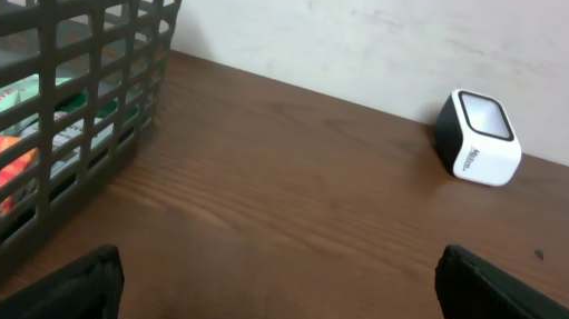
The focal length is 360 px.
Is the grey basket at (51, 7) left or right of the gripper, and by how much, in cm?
About 10.3 cm to the left, I think.

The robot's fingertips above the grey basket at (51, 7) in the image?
No.

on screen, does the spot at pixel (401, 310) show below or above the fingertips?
The spot at pixel (401, 310) appears below the fingertips in the image.

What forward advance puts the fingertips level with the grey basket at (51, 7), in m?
Close to 0.102 m.

